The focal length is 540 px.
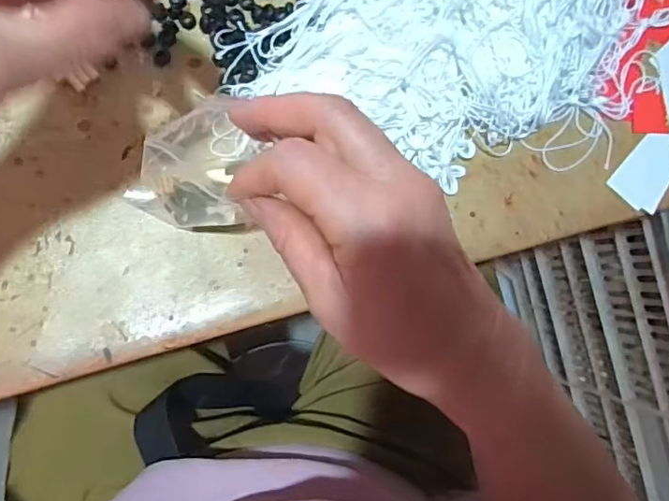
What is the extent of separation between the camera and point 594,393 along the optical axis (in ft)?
2.099

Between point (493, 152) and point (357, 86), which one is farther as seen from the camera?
point (493, 152)

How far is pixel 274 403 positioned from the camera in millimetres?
518

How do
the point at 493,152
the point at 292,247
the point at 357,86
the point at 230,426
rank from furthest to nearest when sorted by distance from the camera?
the point at 230,426 > the point at 493,152 > the point at 357,86 > the point at 292,247

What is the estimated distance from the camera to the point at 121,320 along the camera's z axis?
0.992 feet

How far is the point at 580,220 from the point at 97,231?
0.963 feet

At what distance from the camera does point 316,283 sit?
8.35 inches

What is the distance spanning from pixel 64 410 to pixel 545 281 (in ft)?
1.791

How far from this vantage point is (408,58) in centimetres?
29.7

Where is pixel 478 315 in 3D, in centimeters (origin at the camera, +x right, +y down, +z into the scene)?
(5.5, 2.5, 20.7)

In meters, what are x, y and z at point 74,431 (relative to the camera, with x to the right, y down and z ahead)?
(-0.197, 0.137, 0.407)

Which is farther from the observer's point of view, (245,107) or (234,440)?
(234,440)

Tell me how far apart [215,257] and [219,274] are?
1.0 cm

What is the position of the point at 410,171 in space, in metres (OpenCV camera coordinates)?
(0.028, -0.030, 0.201)

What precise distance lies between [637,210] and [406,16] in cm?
18.9

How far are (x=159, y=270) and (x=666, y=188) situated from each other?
1.048ft

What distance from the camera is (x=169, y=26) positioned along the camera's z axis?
321 mm

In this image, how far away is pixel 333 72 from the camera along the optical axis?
309mm

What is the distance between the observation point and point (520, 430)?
0.749 ft

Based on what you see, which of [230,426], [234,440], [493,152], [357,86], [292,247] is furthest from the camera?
[230,426]

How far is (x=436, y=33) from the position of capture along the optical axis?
30.6cm

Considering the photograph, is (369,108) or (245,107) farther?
(369,108)

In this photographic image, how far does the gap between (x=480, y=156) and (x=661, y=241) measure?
226 millimetres
